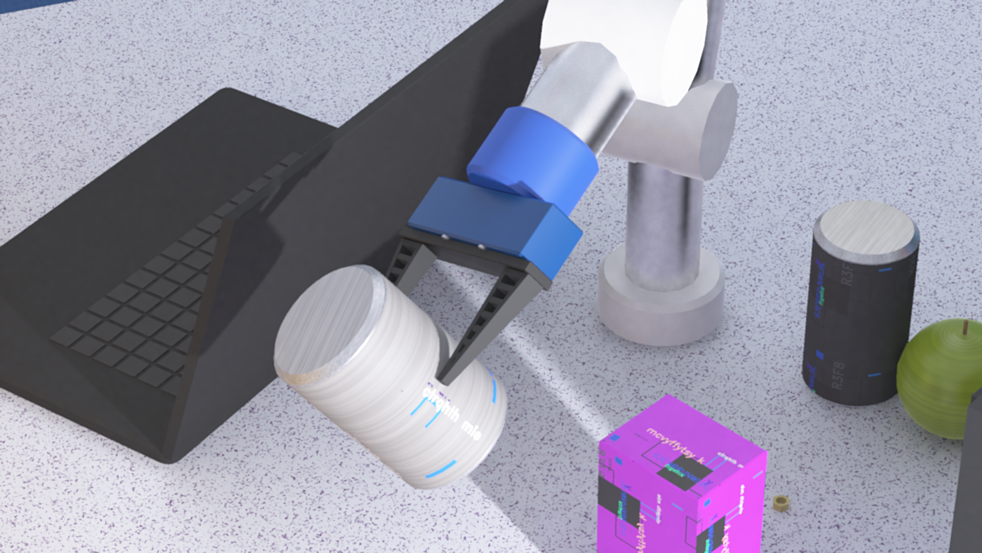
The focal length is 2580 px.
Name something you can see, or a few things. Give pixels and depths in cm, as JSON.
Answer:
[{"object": "can", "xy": [389, 377], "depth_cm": 130.2}, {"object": "laptop", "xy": [164, 210], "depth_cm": 181.7}]

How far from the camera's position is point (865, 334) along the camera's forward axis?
1.61 meters

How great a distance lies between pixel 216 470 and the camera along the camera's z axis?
161.1cm

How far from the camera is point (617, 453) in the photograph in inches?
56.15

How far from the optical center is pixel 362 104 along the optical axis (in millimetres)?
1947

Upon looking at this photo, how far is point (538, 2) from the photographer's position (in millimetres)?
1676

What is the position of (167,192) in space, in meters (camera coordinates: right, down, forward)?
(-0.230, -0.060, 1.835)

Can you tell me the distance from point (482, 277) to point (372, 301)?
476 millimetres

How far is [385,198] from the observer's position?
1.65 m

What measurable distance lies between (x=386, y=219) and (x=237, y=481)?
7.97 inches

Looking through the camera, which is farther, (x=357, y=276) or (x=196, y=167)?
(x=196, y=167)

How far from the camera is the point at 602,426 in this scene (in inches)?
64.67

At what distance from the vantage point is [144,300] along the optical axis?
1.73 m

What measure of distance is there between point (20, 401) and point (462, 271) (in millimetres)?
316

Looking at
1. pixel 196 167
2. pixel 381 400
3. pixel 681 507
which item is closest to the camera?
pixel 381 400

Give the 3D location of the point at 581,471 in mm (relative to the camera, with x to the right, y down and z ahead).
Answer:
(57, 122, 1608)

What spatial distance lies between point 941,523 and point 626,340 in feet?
0.85

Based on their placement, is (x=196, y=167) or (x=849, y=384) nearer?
(x=849, y=384)
